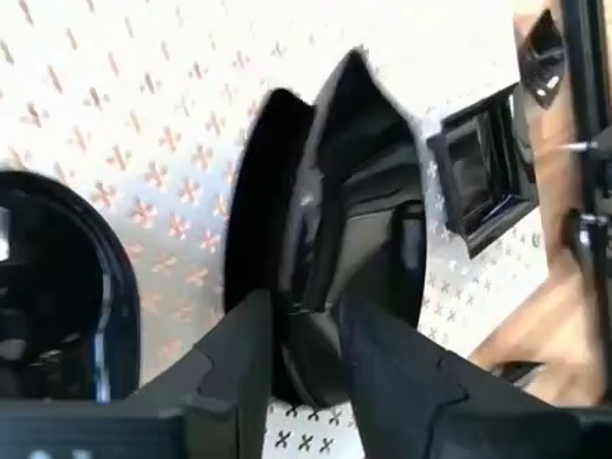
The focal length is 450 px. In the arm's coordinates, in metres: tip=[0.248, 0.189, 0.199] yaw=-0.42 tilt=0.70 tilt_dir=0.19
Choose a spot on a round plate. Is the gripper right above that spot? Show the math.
Round plate: pixel (0, 289)
Where the gripper would land: (223, 298)
Offset right in the picture ≈ -0.063 m
Offset up in the picture ≈ 0.007 m
Picture right, in the arm's axes = (cos(yaw), sin(yaw)) = (cos(-0.42), sin(-0.42)) = (0.913, -0.408)
Picture up, in the arm's axes = (-sin(yaw), cos(yaw)) = (0.408, 0.913)
Move = offset right × picture right + offset up × picture up = -0.063 × (0.913, -0.408) + 0.007 × (0.408, 0.913) = (-0.055, 0.032) m
Target = tip + move = (0.248, 0.189) + (-0.055, 0.032) = (0.193, 0.221) m
Length of the move = √((-0.055)² + 0.032²) = 0.064 m
Lined up (within 0.02 m)? 0.064 ≥ 0.02, so no
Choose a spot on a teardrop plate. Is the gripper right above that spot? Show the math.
Teardrop plate: pixel (332, 240)
Where the gripper would land: (223, 298)
Offset right in the picture ≈ 0.021 m
Offset up in the picture ≈ 0.018 m
Picture right, in the arm's axes = (cos(yaw), sin(yaw)) = (cos(-0.42), sin(-0.42)) = (0.913, -0.408)
Picture up, in the arm's axes = (-sin(yaw), cos(yaw)) = (0.408, 0.913)
Move = offset right × picture right + offset up × picture up = 0.021 × (0.913, -0.408) + 0.018 × (0.408, 0.913) = (0.027, 0.008) m
Target = tip + move = (0.248, 0.189) + (0.027, 0.008) = (0.275, 0.197) m
Length of the move = √(0.027² + 0.008²) = 0.028 m
Lined up (within 0.02 m)? 0.028 ≥ 0.02, so no
